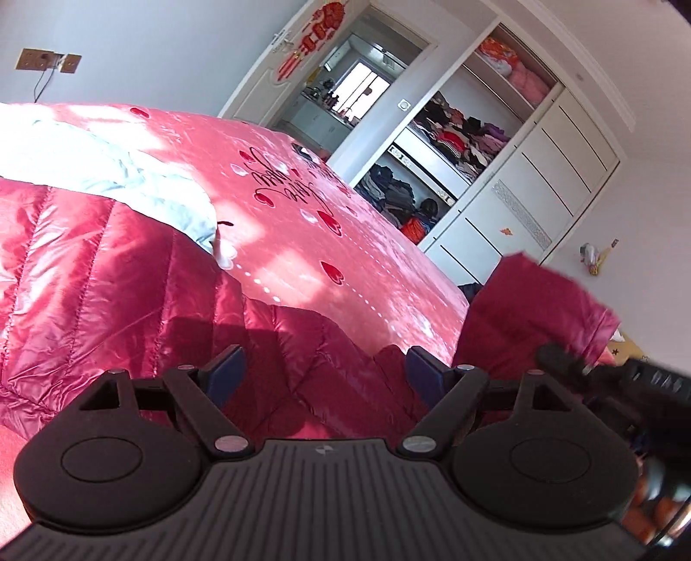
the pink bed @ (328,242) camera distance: 66.5 cm
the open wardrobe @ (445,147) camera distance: 236.8 cm
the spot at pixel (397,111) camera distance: 236.0 cm
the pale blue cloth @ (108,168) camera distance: 24.8 cm
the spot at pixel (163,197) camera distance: 28.5 cm
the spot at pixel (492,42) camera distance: 192.3 cm
